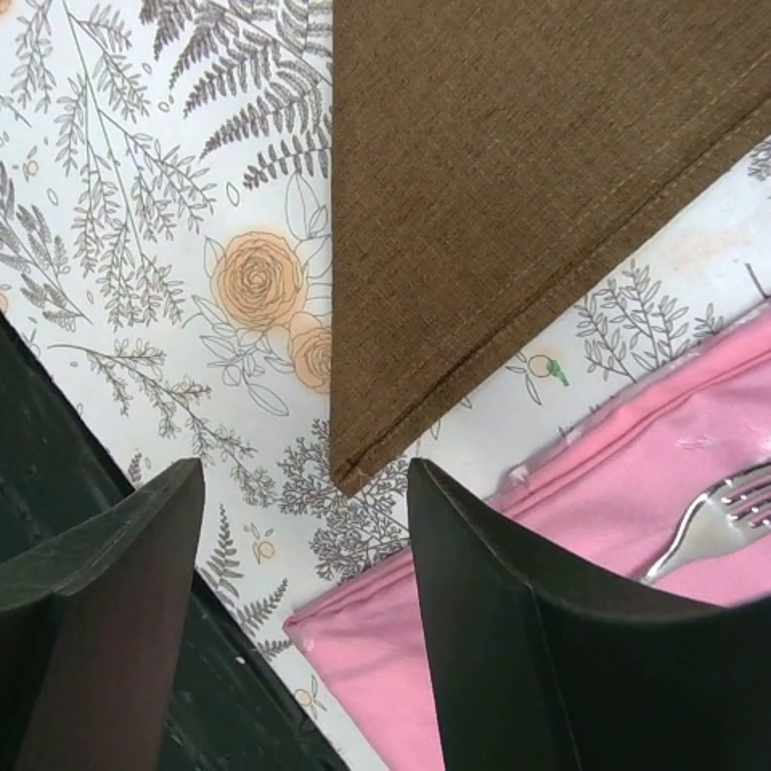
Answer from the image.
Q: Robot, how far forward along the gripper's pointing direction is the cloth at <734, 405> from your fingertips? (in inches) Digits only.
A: 1.7
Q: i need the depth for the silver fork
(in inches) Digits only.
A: 8.0
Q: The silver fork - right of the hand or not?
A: yes
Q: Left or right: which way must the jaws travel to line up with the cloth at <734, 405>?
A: right
